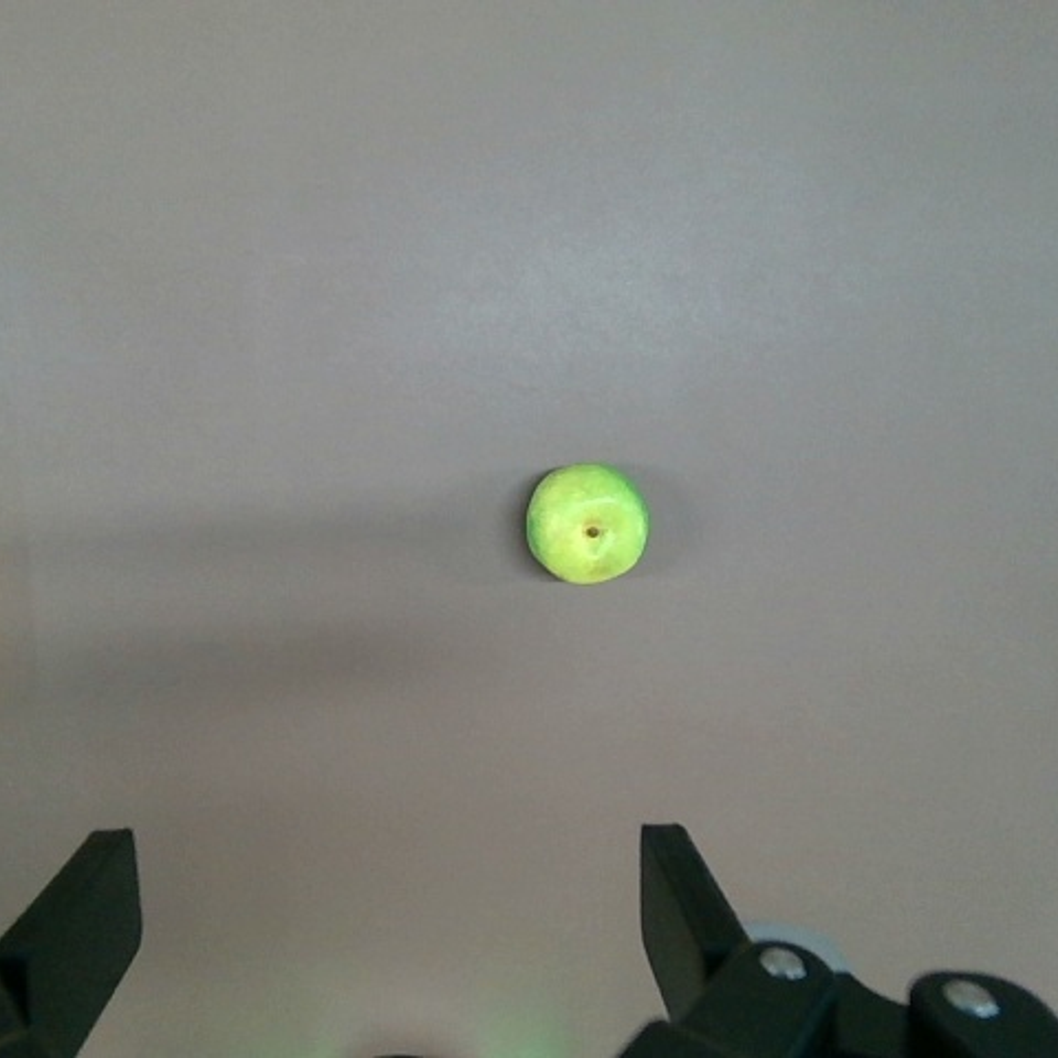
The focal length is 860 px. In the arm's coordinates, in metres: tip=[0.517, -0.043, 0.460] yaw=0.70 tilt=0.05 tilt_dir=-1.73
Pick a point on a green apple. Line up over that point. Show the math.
Green apple: pixel (585, 523)
Spot straight below the gripper: (450, 518)
Gap right in the image ≈ 0.091 m
Gap up in the image ≈ 0.003 m
Image right, in the arm's axes = (cos(yaw), sin(yaw)) = (cos(0.70), sin(0.70)) = (0.765, 0.644)
Image up, in the arm's axes = (-sin(yaw), cos(yaw)) = (-0.644, 0.765)
Move = gap right × image right + gap up × image up = 0.091 × (0.765, 0.644) + 0.003 × (-0.644, 0.765) = (0.068, 0.061) m
Target = tip + move = (0.517, -0.043) + (0.068, 0.061) = (0.585, 0.018) m
Distance to move = √(0.068² + 0.061²) = 0.091 m
Already lined up (within 0.02 m)? 0.091 ≥ 0.02, so no
